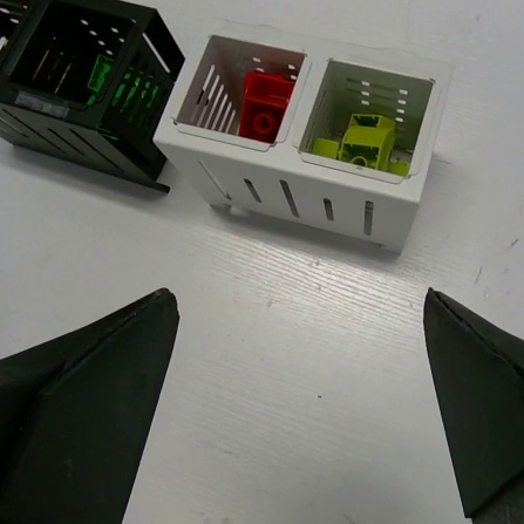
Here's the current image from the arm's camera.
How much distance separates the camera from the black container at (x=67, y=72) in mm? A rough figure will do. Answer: 395
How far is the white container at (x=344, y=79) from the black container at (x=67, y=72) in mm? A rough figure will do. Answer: 246
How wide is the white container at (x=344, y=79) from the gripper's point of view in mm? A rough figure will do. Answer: 186
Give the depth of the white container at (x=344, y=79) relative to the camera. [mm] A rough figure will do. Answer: 338
